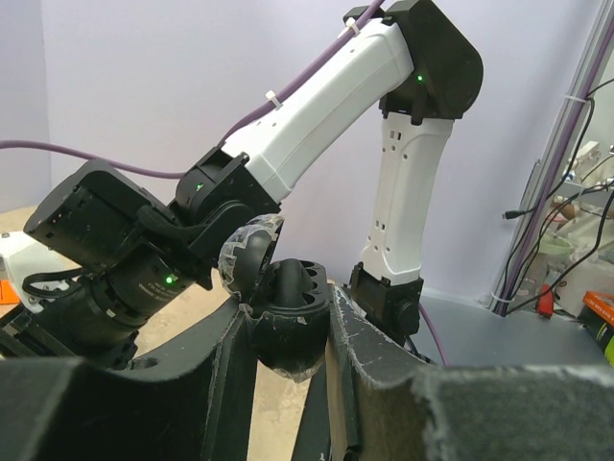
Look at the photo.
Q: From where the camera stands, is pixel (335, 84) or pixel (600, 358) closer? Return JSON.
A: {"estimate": "pixel (335, 84)"}
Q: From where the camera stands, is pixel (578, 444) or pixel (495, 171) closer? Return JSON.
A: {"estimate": "pixel (578, 444)"}
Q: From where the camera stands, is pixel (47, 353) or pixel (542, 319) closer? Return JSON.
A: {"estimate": "pixel (47, 353)"}
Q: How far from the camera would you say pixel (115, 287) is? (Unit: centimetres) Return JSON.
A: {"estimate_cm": 28.2}
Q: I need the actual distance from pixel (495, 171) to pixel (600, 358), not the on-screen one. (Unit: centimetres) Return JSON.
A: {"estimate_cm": 37.9}
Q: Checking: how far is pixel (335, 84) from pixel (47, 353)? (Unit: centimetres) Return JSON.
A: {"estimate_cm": 31.1}
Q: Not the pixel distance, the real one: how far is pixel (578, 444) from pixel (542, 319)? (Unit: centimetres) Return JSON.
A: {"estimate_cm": 87.1}
